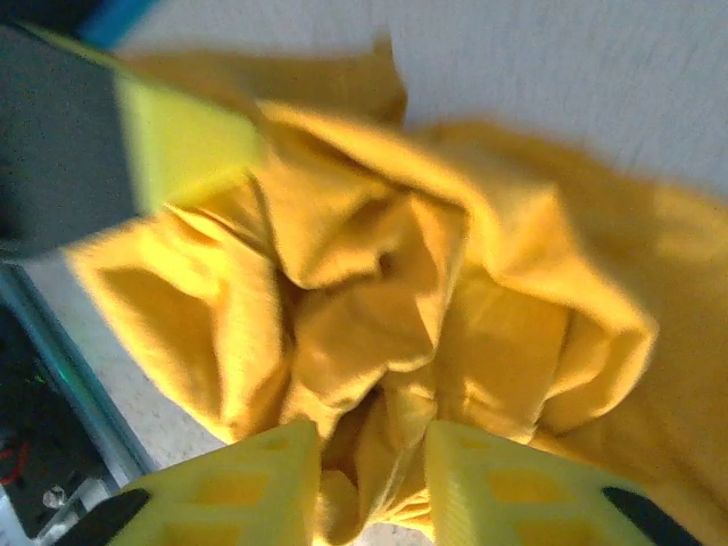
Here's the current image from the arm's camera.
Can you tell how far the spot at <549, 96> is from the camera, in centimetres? I'd say 30.6 centimetres.
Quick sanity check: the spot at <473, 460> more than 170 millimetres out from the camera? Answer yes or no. no
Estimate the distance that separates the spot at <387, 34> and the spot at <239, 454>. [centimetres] I get 36.9 centimetres.
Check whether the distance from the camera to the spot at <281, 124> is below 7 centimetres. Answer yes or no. no
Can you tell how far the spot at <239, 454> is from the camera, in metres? Approximately 0.075 metres.
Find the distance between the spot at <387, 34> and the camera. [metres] About 0.362 metres from the camera.
